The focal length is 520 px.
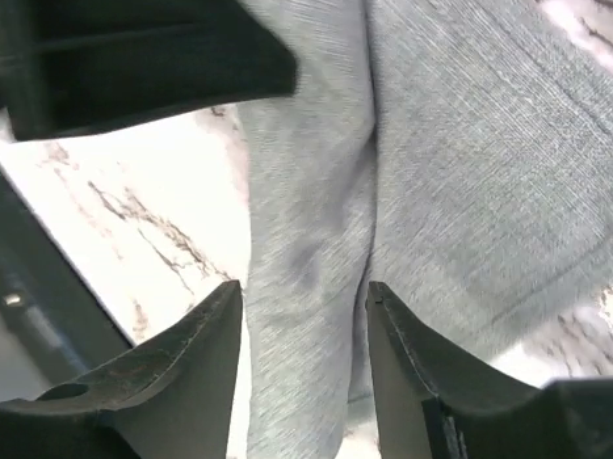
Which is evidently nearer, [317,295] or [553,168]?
[553,168]

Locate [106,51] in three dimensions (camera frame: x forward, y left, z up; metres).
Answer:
(0.143, 0.055, 0.049)

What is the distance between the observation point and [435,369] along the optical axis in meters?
0.083

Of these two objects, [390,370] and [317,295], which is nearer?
[390,370]

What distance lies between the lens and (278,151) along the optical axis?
190mm

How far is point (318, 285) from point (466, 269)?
57mm

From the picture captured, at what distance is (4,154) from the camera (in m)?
0.330

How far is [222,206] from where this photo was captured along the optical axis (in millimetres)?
243

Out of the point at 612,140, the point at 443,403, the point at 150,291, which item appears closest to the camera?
the point at 443,403

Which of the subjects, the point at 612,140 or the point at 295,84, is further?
the point at 295,84

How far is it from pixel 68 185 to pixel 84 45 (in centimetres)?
18.7

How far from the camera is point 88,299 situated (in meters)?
0.340

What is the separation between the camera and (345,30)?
0.167 metres

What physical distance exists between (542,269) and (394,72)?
8.4cm

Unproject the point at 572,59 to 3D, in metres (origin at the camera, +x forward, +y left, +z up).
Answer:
(0.145, -0.077, 0.049)

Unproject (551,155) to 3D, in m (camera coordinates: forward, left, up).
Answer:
(0.158, -0.077, 0.023)

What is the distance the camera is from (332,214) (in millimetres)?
197

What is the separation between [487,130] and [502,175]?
0.051 feet

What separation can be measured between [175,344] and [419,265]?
12.1cm

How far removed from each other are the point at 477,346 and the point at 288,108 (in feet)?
0.378

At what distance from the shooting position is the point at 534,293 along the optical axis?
177 mm

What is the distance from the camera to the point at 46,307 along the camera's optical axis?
37.0 centimetres

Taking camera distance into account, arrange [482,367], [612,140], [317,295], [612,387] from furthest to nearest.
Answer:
[317,295]
[612,140]
[482,367]
[612,387]
